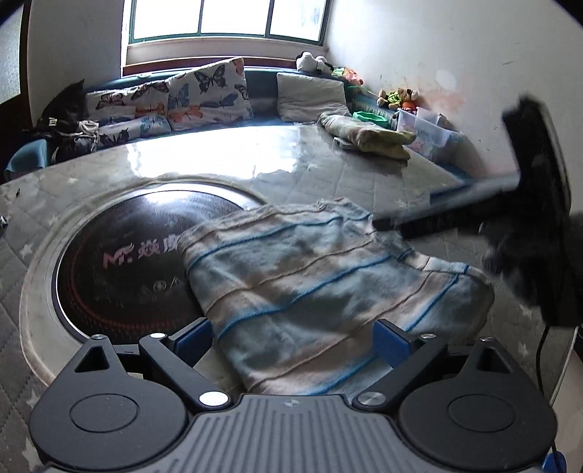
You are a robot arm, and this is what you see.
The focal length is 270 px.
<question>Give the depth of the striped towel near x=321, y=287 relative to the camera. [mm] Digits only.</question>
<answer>195</answer>
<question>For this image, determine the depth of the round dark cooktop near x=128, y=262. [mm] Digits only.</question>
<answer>233</answer>
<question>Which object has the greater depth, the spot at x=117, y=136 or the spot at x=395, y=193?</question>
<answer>spot at x=117, y=136</answer>
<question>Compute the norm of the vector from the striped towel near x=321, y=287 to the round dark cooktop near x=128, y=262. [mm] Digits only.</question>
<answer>189</answer>
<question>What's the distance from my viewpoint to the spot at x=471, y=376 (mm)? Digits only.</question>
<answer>61</answer>
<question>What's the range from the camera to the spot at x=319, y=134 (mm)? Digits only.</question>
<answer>571</answer>
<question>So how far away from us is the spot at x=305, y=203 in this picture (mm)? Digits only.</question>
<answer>339</answer>
